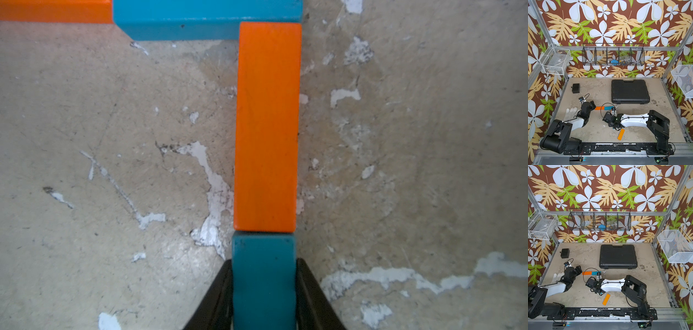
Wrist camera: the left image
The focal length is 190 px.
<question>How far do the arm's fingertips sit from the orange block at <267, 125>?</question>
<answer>6.8 cm</answer>
